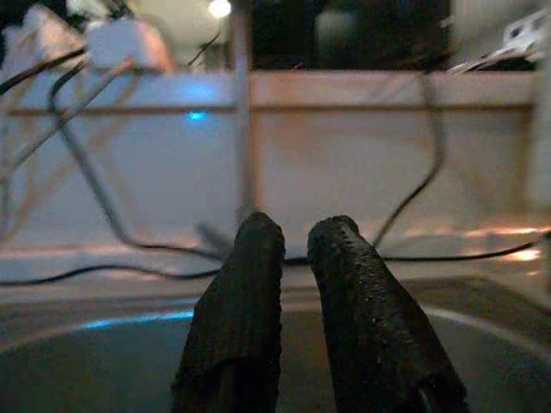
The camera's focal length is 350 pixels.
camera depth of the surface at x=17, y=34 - 352 millimeters
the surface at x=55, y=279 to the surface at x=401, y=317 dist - 430 millimeters
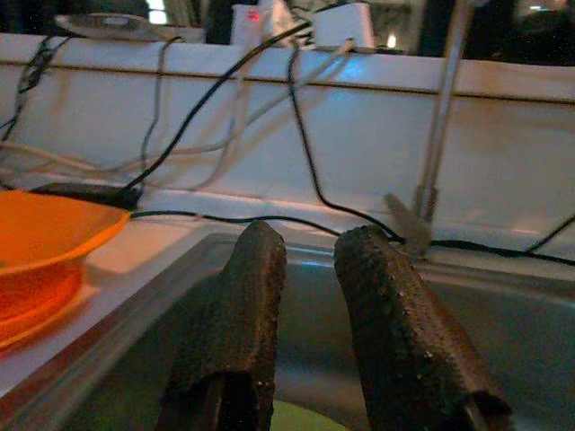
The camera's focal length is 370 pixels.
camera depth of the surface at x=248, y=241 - 91 millimeters
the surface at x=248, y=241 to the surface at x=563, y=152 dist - 491 millimeters
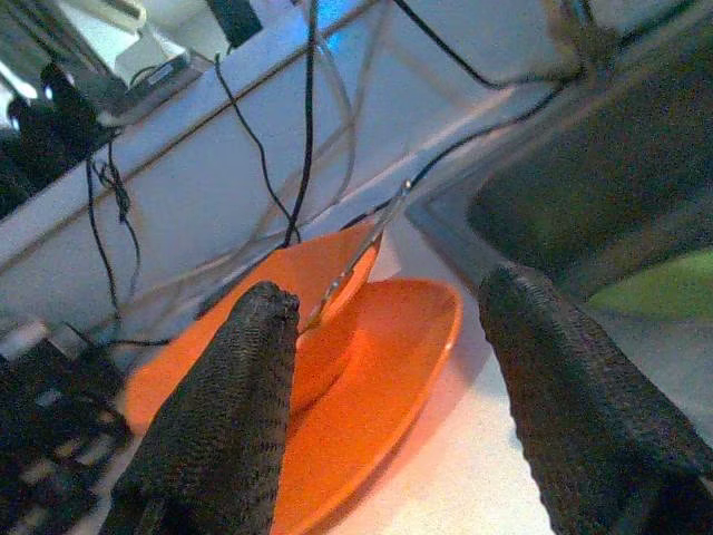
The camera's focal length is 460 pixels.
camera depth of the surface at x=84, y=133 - 539 millimeters
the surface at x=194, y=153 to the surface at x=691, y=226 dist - 541 millimeters
